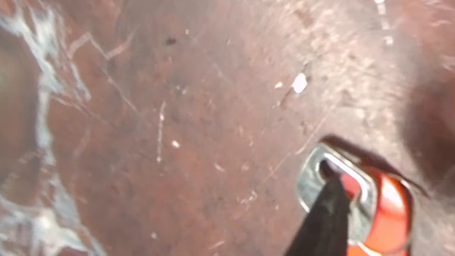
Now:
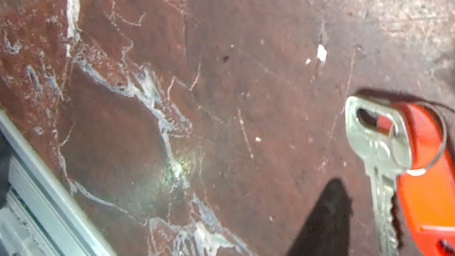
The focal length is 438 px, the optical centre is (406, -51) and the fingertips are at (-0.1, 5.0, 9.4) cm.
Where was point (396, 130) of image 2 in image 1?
[363, 195]
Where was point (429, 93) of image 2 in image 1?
[408, 169]
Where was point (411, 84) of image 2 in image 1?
[392, 153]
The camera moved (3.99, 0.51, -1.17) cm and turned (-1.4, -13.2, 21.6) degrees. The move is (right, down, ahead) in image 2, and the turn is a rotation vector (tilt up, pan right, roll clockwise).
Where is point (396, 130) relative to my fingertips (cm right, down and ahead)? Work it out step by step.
Same point in image 1: (363, 195)
Lens distortion: small
Corrected for the turn = (363, 195) rotated by (1.4, 13.2, -21.6) degrees = (555, 167)
Shift in x = 555 - 396 = 159 px
Pixels from centre = 555 - 406 = 149 px
Depth = (focal length · move right - pixels from centre · move ahead) / shift = (438 · 3.99 - 149 · (-1.17)) / 159 = (1747.62 - (-174.33)) / 159 = 1921.95 / 159 = 12.1 cm
Right of the camera ≈ -0.3 cm
Down from the camera ≈ 4.7 cm
Offset = (right, down, depth) - fingertips = (-0.3, 4.7, 12.1) - (-0.1, 5.0, 9.4) = (-0.2, -0.3, 2.7) cm
Would closing now pinch that exact spot? no
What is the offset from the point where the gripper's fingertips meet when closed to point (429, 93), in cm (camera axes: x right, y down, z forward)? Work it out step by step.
Same point in image 1: (408, 169)
Lens distortion: small
Corrected for the turn = (408, 169) rotated by (1.4, 13.2, -21.6) degrees = (591, 130)
Shift in x = 591 - 429 = 162 px
Pixels from centre = 591 - 406 = 185 px
Depth = (focal length · move right - pixels from centre · move ahead) / shift = (438 · 3.99 - 185 · (-1.17)) / 162 = (1747.62 - (-216.45)) / 162 = 1964.07 / 162 = 12.1 cm
Right of the camera ≈ 0.6 cm
Down from the camera ≈ 3.7 cm
Offset = (right, down, depth) - fingertips = (0.6, 3.7, 12.1) - (-0.1, 5.0, 9.4) = (0.7, -1.3, 2.7) cm
Would closing now pinch that exact spot? no
